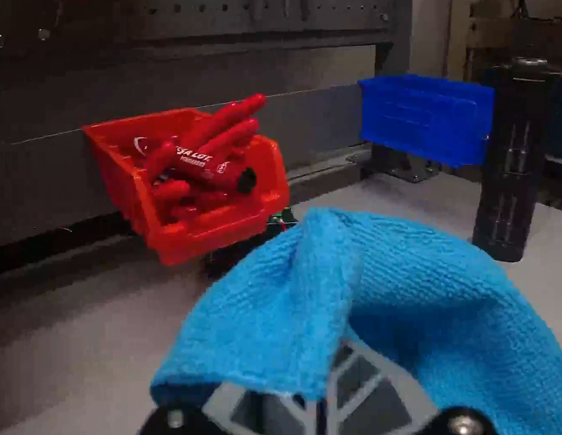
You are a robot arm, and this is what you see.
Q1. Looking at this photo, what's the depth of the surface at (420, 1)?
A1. ~73.6 cm

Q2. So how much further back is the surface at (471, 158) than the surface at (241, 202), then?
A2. ~13.9 cm

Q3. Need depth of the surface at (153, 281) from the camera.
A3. ~42.3 cm

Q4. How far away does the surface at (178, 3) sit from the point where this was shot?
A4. ~39.1 cm

